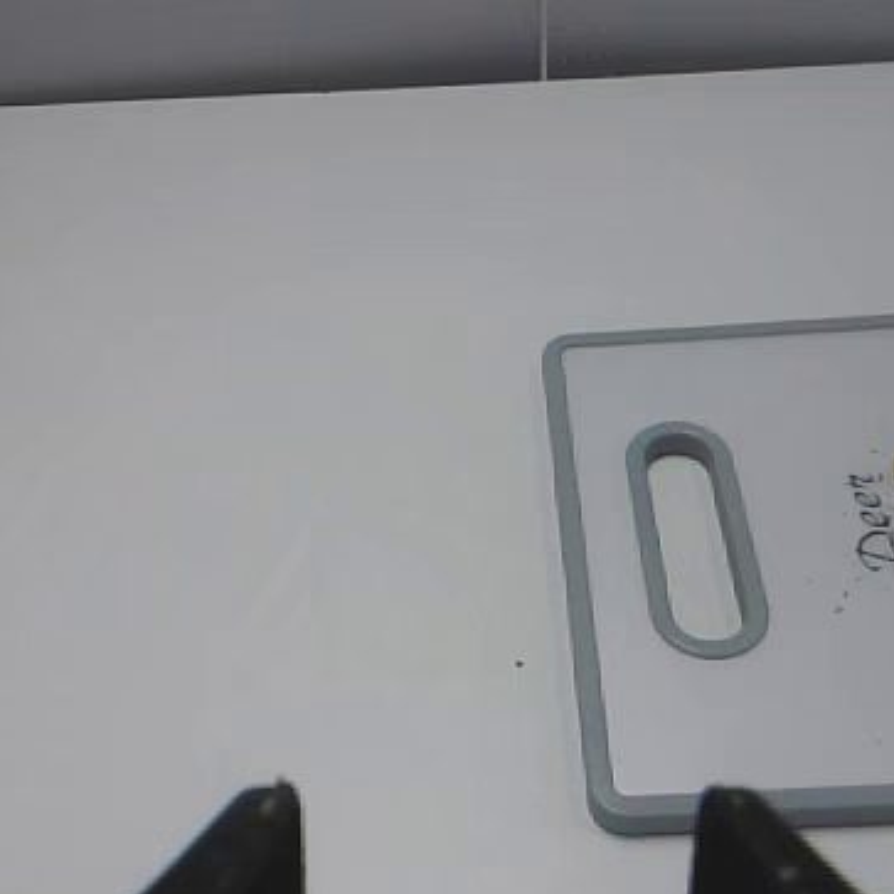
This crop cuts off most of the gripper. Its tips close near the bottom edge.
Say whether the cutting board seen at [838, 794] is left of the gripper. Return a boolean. False
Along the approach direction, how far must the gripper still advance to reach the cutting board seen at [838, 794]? Roughly 221 mm.
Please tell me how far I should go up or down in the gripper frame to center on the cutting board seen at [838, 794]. 125 mm down.
